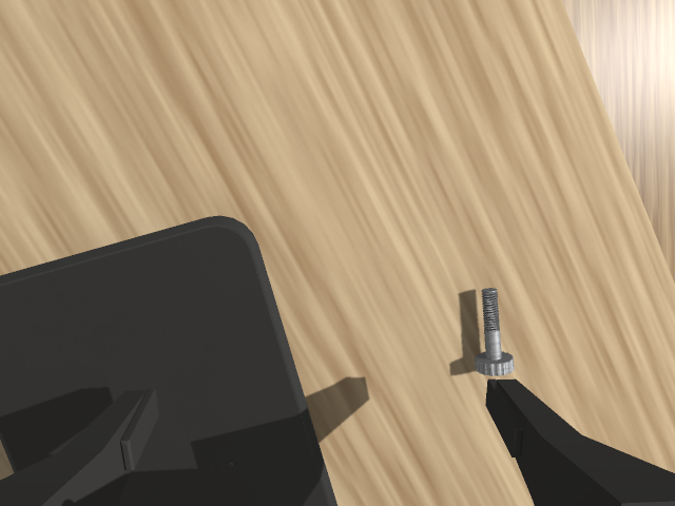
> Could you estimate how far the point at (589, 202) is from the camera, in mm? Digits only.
142
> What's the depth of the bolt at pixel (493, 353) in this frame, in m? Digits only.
0.137
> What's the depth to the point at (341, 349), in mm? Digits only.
138
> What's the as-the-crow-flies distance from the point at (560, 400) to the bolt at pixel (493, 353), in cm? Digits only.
2.9
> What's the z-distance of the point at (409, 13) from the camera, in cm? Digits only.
12.9
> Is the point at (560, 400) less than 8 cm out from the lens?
Nope.
